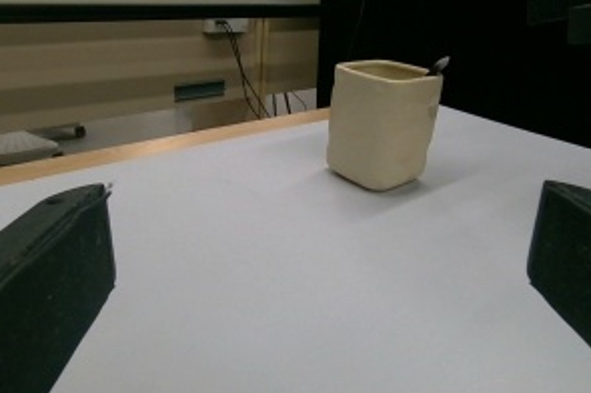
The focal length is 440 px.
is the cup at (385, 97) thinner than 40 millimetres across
No
